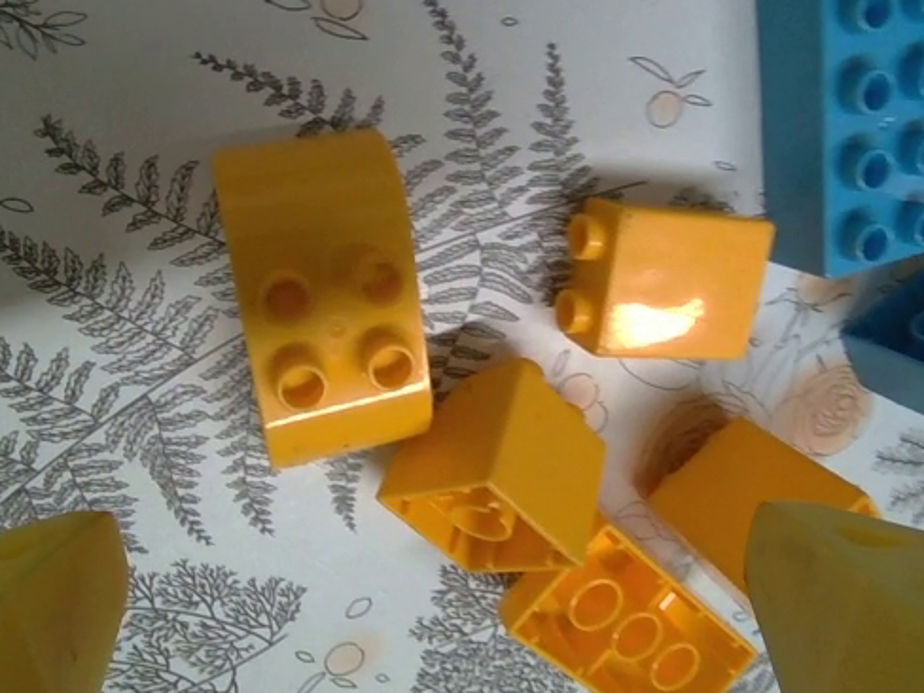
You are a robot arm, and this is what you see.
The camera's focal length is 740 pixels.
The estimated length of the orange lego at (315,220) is 5.9cm.
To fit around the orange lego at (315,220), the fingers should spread 3.0cm.
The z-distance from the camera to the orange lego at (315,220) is 12.6cm.
